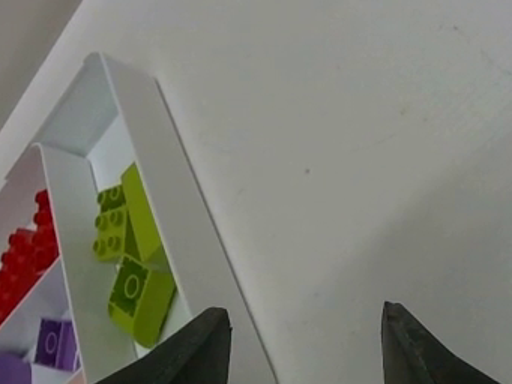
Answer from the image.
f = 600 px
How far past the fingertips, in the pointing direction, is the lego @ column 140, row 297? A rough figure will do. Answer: The lego @ column 140, row 297 is 11 cm ahead.
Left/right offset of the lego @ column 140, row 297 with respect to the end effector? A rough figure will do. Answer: Just about 10 cm left.
